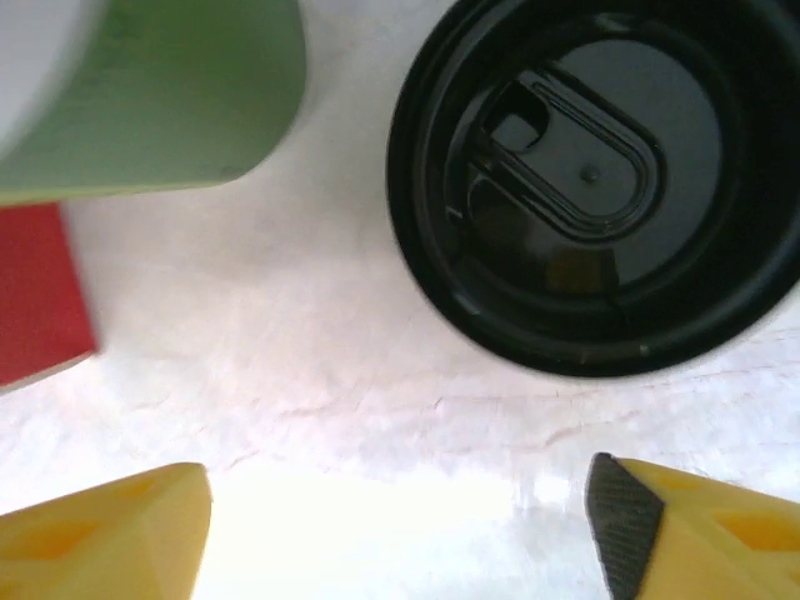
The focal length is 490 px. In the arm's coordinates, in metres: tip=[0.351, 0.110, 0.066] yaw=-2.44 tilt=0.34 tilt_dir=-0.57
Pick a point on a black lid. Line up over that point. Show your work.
Black lid: at (595, 153)
Spot straight below the gripper: (419, 393)
Gap right in the image ≈ 0.043 m
Gap up in the image ≈ 0.067 m
Image right, in the arm's axes = (cos(yaw), sin(yaw)) = (cos(-2.44), sin(-2.44)) = (-0.764, -0.645)
Image up, in the arm's axes = (-sin(yaw), cos(yaw)) = (0.645, -0.764)
Move = gap right * image right + gap up * image up = 0.043 * (-0.764, -0.645) + 0.067 * (0.645, -0.764) = (0.010, -0.079) m
Goal = tip + move = (0.351, 0.110) + (0.010, -0.079) = (0.361, 0.031) m
Distance to move = sqrt(0.010^2 + (-0.079)^2) = 0.080 m
Lined up before moving (within 0.02 m)? 0.080 >= 0.02, so no
